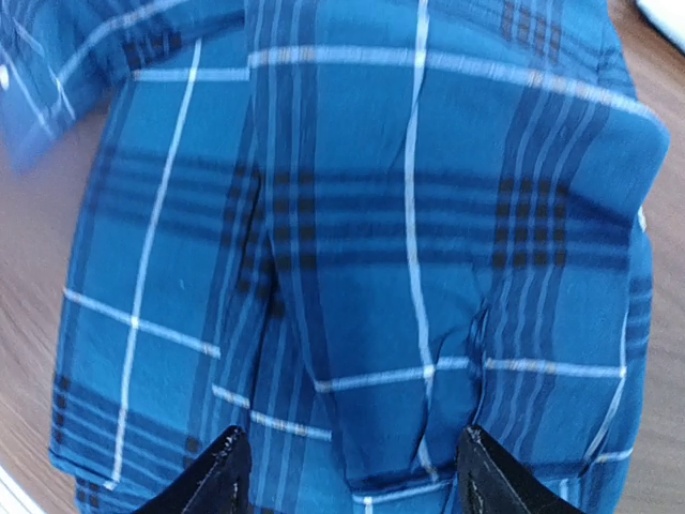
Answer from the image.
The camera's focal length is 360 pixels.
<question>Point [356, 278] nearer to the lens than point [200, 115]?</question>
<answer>yes</answer>
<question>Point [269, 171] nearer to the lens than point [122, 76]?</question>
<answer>yes</answer>
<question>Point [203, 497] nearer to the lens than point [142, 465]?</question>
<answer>yes</answer>
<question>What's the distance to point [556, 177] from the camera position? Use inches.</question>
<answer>5.2 inches</answer>
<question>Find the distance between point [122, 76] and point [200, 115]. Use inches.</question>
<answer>2.7 inches</answer>
